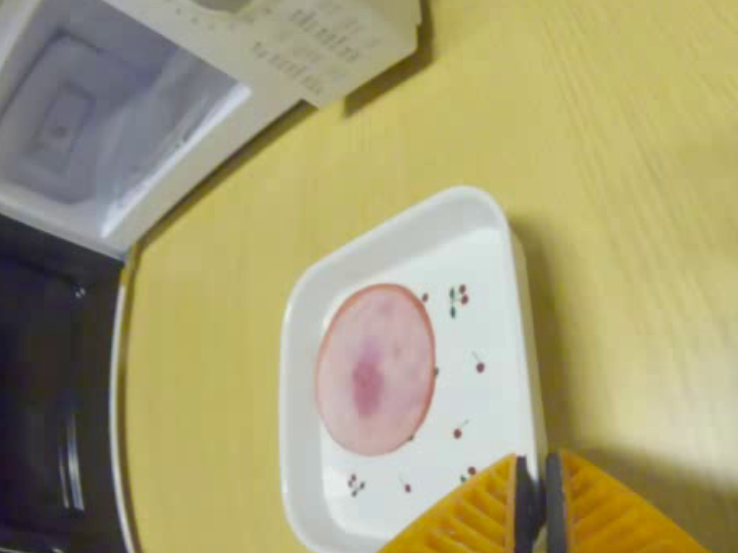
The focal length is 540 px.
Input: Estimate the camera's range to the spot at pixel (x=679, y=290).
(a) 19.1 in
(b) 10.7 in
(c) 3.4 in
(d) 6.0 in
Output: (d) 6.0 in
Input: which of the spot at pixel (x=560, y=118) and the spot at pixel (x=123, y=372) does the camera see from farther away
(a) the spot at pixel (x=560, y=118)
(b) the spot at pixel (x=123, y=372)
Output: (b) the spot at pixel (x=123, y=372)
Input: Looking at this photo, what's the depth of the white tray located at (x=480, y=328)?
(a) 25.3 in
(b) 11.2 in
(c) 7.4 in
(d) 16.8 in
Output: (c) 7.4 in
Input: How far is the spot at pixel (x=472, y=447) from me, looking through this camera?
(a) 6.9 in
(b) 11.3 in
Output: (a) 6.9 in
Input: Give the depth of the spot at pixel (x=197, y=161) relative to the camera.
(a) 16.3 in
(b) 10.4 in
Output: (a) 16.3 in
